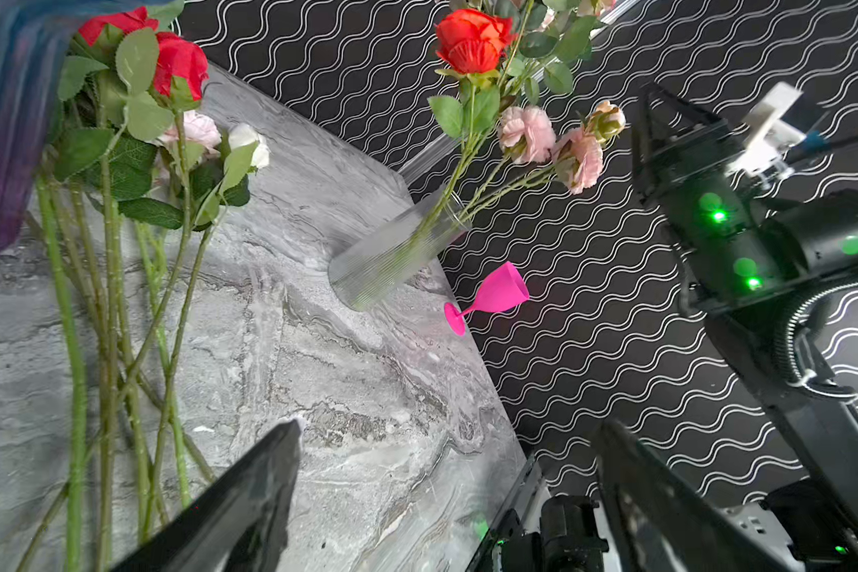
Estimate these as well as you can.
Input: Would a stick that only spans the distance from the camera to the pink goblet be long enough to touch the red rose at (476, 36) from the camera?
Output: Yes
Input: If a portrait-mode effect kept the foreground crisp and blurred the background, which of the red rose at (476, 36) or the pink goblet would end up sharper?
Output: The red rose
